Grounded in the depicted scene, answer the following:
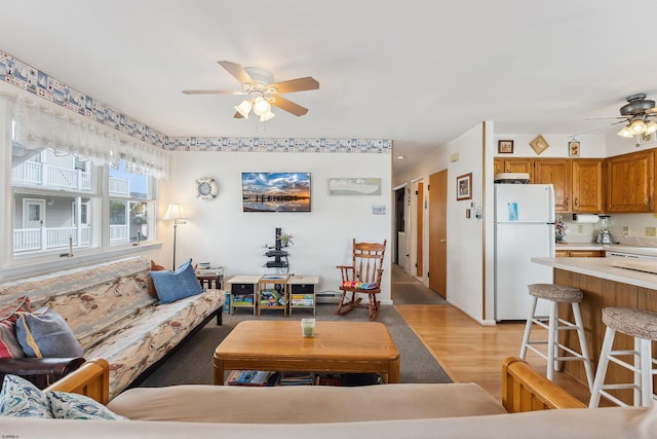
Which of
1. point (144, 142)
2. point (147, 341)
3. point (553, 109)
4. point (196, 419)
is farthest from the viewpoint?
point (144, 142)

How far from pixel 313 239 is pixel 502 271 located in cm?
251

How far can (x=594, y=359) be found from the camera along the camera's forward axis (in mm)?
2119

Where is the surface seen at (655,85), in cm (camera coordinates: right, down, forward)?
(285, -116, 246)

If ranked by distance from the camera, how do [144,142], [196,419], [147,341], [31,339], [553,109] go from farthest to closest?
1. [144,142]
2. [553,109]
3. [147,341]
4. [31,339]
5. [196,419]

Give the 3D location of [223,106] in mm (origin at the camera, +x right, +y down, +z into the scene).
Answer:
(-1122, -1204, 3008)

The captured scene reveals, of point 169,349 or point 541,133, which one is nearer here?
point 169,349

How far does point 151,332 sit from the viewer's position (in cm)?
210

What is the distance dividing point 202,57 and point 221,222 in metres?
2.60

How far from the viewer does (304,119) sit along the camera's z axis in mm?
3414

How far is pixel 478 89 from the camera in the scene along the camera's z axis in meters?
2.57

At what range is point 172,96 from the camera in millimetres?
2760

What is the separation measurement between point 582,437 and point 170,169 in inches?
189

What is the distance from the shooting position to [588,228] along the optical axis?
4230 mm

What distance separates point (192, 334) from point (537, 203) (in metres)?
4.08

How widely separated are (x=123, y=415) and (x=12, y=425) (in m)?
0.63

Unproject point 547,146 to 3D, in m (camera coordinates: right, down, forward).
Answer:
(3.08, -1.03, 3.97)

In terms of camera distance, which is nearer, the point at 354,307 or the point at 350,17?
the point at 350,17

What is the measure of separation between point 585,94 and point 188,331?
4246mm

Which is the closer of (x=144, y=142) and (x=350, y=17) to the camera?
(x=350, y=17)

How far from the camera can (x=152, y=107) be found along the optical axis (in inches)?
121

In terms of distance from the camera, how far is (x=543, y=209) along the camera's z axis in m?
3.41

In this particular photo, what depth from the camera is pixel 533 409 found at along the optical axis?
3.59 ft
